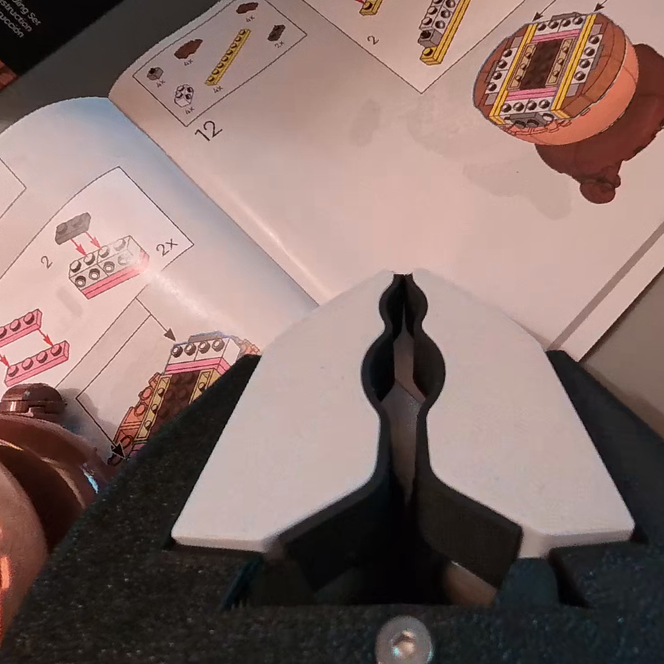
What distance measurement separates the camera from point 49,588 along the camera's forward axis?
0.067 meters

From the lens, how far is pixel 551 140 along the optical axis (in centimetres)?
14.5

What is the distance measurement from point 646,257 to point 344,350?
10.0 centimetres

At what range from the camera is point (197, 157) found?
16.9 cm

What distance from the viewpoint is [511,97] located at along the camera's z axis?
0.497ft

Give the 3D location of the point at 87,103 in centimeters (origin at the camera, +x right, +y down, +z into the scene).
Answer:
(-8.0, -7.9, 17.7)

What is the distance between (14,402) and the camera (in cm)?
14.5

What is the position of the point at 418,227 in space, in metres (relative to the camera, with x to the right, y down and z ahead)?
(0.029, -0.033, 0.148)

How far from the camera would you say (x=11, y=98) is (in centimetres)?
19.0

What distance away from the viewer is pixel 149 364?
15.5 cm

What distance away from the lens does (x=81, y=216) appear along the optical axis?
0.170 metres

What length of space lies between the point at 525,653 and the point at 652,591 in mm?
19

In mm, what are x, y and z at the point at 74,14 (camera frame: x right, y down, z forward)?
(-89, -115, 186)

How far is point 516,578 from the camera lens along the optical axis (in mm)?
57
